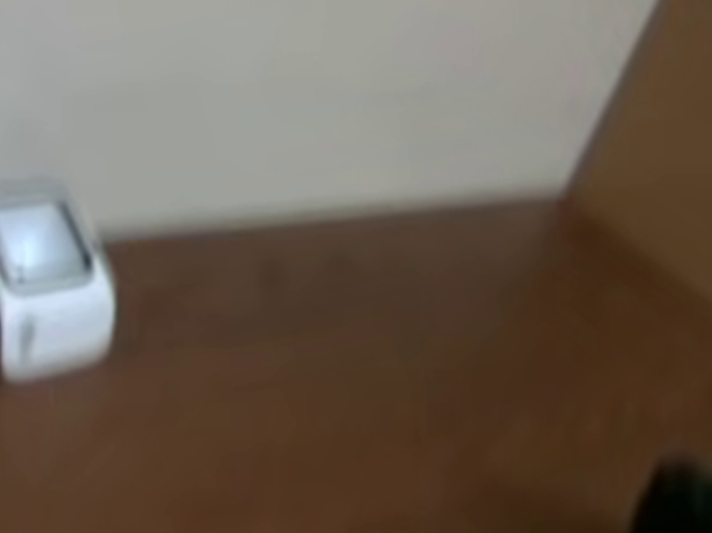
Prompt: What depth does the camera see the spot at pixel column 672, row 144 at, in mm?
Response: Roughly 1060 mm.

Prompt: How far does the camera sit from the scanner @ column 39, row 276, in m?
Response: 0.574 m or so.

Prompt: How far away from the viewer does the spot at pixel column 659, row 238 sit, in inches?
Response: Estimated at 43.1 in.

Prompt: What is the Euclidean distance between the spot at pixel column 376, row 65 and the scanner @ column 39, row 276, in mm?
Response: 408 mm or so.

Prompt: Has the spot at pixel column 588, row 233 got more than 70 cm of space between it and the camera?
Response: yes

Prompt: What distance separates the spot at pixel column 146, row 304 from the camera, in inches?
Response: About 27.2 in.

